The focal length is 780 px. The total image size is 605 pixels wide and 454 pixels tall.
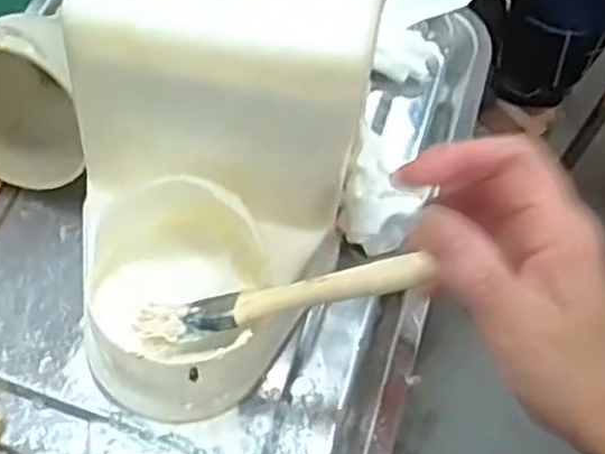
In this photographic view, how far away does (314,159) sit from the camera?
1.174 feet

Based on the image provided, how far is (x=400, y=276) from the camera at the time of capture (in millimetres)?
332

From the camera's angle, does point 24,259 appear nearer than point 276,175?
No

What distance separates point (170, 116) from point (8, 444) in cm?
17.9

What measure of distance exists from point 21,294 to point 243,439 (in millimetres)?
145

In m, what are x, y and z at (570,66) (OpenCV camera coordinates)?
(0.412, -0.248, 1.330)

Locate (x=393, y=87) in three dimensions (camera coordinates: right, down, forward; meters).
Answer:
(0.055, -0.087, 0.517)

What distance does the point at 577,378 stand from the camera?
304 millimetres

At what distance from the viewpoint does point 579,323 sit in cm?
30.6

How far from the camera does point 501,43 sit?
1.347 metres

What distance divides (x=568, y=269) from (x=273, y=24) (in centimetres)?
14.5

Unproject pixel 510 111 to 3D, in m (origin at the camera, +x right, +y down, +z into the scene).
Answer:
(0.362, -0.203, 1.492)

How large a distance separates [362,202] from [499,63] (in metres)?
1.066

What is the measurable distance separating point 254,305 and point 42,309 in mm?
136

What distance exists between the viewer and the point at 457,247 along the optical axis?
0.297m

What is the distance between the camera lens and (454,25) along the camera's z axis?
21.04 inches

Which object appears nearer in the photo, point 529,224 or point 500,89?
point 529,224

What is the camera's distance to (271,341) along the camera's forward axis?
0.396 m

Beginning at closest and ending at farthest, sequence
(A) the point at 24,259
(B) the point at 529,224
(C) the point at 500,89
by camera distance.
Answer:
1. (B) the point at 529,224
2. (A) the point at 24,259
3. (C) the point at 500,89

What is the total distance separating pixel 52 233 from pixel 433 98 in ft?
0.825

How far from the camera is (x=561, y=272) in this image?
1.016 feet

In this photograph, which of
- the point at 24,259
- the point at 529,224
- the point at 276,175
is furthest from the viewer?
the point at 24,259
